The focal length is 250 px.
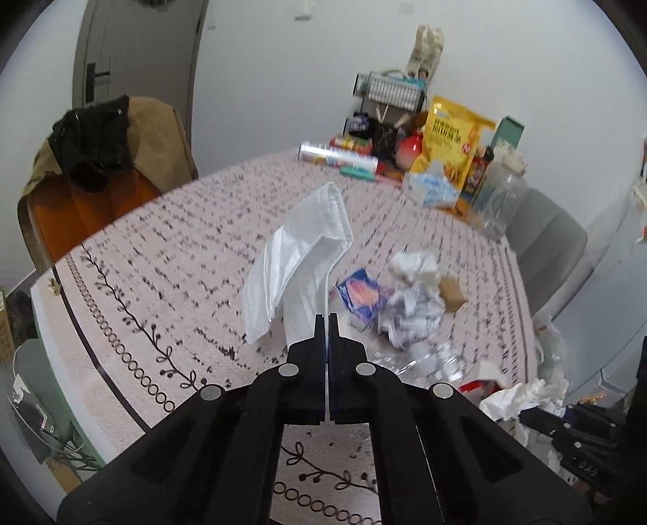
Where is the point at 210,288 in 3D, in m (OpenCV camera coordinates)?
(-0.123, 0.032, 0.250)

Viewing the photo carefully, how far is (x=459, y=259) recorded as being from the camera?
1.333ft

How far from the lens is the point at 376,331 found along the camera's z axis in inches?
9.84

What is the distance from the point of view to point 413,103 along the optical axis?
28.06 inches

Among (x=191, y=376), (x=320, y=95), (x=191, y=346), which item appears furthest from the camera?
(x=320, y=95)

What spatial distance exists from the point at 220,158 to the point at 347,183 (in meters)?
1.263

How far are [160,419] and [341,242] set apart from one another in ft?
0.644

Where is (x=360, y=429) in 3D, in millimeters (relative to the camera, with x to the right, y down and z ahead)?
(31, 142, 171)

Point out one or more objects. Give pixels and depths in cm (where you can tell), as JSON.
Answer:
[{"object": "orange chair", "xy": [81, 209]}, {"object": "table", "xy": [162, 258], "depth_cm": 26.4}, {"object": "flat white napkin", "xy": [299, 258], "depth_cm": 14.2}]

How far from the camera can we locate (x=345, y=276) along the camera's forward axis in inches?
12.18

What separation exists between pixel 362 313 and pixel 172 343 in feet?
0.622

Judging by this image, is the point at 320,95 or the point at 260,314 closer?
the point at 260,314

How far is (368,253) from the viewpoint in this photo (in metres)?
0.358

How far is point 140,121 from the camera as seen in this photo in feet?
1.442

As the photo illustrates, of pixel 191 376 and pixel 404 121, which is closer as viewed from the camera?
pixel 191 376

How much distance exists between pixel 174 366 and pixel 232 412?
15.7 centimetres

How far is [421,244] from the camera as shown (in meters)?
0.413

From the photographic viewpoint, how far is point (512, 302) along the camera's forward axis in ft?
1.141
